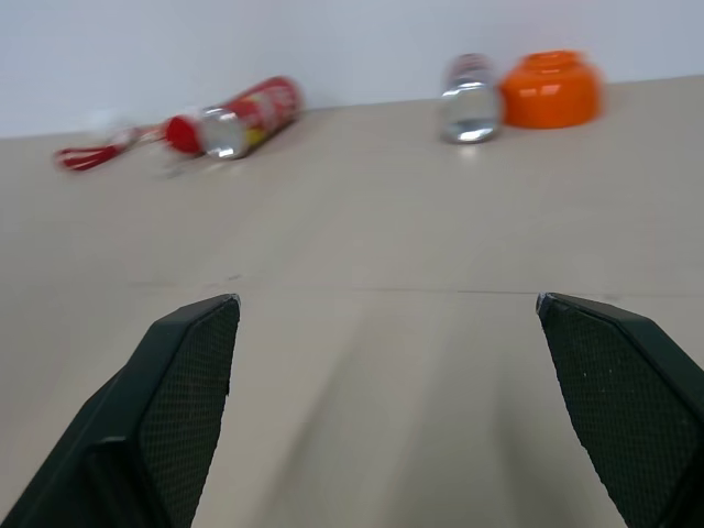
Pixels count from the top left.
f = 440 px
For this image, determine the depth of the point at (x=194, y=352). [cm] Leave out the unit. 7.4
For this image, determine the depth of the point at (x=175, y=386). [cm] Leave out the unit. 6.6
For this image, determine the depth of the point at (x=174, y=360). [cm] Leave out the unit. 6.7
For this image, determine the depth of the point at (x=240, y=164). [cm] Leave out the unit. 46.2
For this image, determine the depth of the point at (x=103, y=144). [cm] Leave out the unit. 62.0
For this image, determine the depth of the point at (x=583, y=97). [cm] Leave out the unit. 39.3
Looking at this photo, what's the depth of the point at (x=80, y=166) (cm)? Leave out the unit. 55.5
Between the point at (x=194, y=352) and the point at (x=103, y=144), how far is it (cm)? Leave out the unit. 66.2
